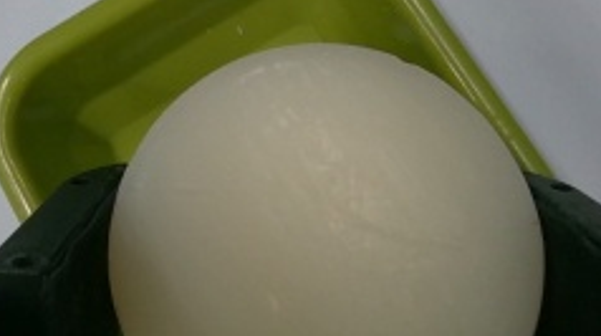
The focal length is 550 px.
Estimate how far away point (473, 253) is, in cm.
7.3
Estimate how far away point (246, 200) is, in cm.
7.3
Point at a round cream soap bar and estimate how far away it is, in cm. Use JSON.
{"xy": [327, 248], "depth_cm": 7.1}
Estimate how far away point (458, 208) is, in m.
0.07
